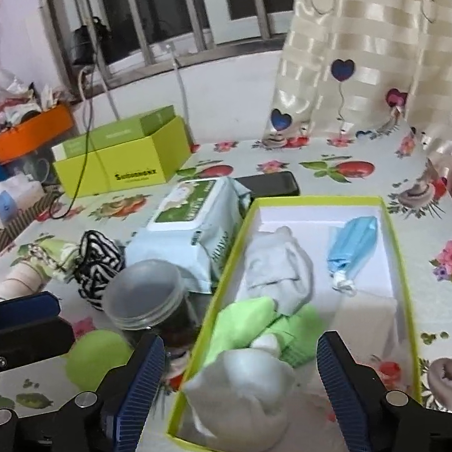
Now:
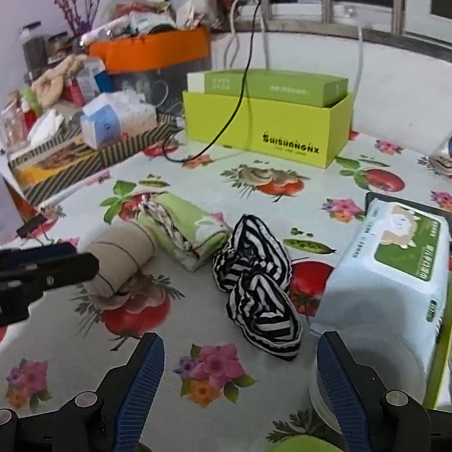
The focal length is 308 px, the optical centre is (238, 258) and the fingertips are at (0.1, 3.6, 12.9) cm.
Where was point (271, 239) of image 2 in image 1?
[107, 242]
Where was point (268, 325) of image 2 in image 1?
[100, 291]
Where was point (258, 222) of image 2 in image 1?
[97, 234]
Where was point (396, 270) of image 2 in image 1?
[169, 223]
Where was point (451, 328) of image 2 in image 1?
[233, 247]
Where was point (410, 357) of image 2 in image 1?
[178, 272]
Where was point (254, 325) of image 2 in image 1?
[92, 294]
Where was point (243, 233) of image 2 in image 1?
[88, 245]
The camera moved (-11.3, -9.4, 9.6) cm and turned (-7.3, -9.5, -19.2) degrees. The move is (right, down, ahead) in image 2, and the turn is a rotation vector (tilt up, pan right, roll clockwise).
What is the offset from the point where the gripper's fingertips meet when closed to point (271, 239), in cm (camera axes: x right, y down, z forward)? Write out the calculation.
Same point in image 1: (107, 242)
Lens distortion: too large to triangulate
Depth by eye ≈ 28.2 cm
Right of the camera = (x − centre x) × depth ÷ focal length = (271 − 238) × 28.2 ÷ 308 = 3.0 cm
Down from the camera = (y − centre y) × depth ÷ focal length = (239 − 258) × 28.2 ÷ 308 = -1.7 cm
From the fingertips = (right, down, depth) − fingertips = (3.0, -1.7, 28.2) − (0.1, 3.6, 12.9) = (2.9, -5.3, 15.3) cm
Would the fingertips close on that exact spot? no
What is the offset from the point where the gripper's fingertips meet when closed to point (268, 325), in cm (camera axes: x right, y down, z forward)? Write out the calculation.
Same point in image 1: (100, 291)
Lens distortion: large, but it mostly cancels out here
With the camera's turn undone = (100, 291) rotated by (7.3, 9.5, 19.2) degrees = (160, 215)
Shift in y = 215 − 325 = -110 px
Pixels from centre = 215 − 258 = -43 px
Depth = (focal length × move down − pixels from centre × move ahead) ÷ shift = (308 × (-9.4) − (-43) × 9.6) ÷ (-110) = (-2895.2 − (-412.8)) ÷ (-110) = -2482.4 ÷ (-110) = 22.6 cm
Right of the camera = (x − centre x) × depth ÷ focal length = (268 − 238) × 22.6 ÷ 308 = 2.2 cm
Down from the camera = (y − centre y) × depth ÷ focal length = (325 − 258) × 22.6 ÷ 308 = 4.9 cm
From the fingertips = (right, down, depth) − fingertips = (2.2, 4.9, 22.6) − (0.1, 3.6, 12.9) = (2.1, 1.3, 9.7) cm
Would the fingertips close on that exact spot? no
